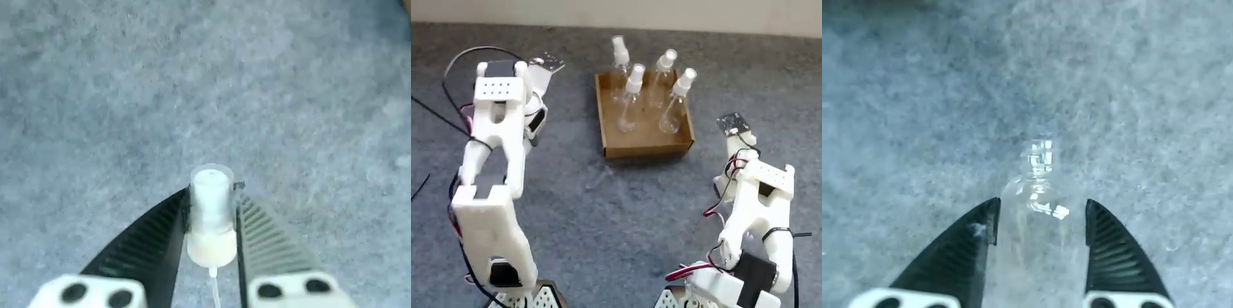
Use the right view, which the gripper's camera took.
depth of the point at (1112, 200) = 15.0 cm
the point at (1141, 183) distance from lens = 14.8 cm
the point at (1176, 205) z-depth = 15.3 cm
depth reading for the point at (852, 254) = 15.0 cm
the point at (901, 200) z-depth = 14.2 cm
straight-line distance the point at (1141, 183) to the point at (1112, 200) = 1.7 cm
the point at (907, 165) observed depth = 13.7 cm
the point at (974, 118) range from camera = 13.2 cm
